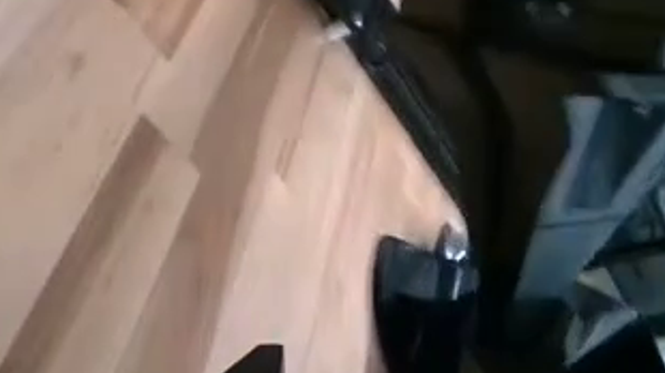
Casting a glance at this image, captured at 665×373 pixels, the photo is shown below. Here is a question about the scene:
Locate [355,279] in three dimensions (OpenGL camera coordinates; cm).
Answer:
(1.4, -6.2, -45.7)

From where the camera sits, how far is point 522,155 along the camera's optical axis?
15.3 cm

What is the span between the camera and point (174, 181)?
343 millimetres

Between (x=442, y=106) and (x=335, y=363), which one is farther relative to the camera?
(x=335, y=363)

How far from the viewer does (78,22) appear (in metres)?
0.32

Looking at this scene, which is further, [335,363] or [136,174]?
[335,363]

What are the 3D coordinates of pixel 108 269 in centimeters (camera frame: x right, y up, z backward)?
(-9.4, -3.5, -29.1)

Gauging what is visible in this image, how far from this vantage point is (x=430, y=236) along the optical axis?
0.58 metres

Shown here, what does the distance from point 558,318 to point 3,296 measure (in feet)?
0.62

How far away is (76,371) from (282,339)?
0.436 feet

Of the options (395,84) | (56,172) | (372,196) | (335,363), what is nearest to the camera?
(56,172)

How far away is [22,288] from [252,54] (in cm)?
22.5

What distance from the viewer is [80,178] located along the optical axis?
0.966ft

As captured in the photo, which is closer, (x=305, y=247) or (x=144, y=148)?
(x=144, y=148)

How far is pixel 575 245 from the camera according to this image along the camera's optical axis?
0.16 meters

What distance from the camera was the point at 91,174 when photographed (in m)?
0.30

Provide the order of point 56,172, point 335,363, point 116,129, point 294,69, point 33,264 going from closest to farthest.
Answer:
point 33,264 → point 56,172 → point 116,129 → point 335,363 → point 294,69

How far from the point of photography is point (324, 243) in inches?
17.38

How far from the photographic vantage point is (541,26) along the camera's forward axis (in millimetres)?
146

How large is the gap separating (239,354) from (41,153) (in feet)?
0.44

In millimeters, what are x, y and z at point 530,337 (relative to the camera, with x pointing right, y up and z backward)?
(50, -38, -176)

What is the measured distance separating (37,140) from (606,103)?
0.724 feet

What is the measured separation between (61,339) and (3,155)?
7.3cm
